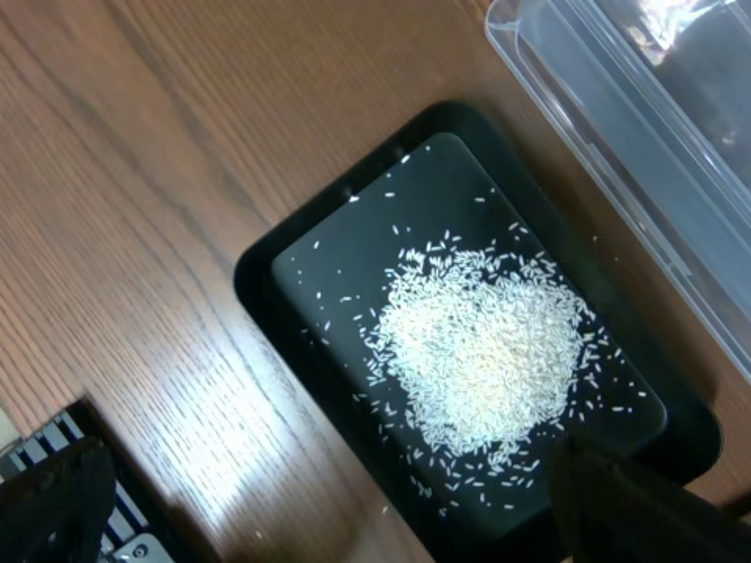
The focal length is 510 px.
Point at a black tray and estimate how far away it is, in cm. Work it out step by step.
Position in the image: (310, 271)
Edges: (354, 449), (596, 267)
Size in the image = sqrt((596 - 354)**2 + (449 - 267)**2) = 303 px
Actual size ~ 20.3 cm
Depth = focal length * actual size / size in the image = 510 * 20.3 / 303 = 34.2 cm
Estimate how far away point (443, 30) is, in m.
0.340
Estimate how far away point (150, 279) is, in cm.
37.5
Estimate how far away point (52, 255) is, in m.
0.384
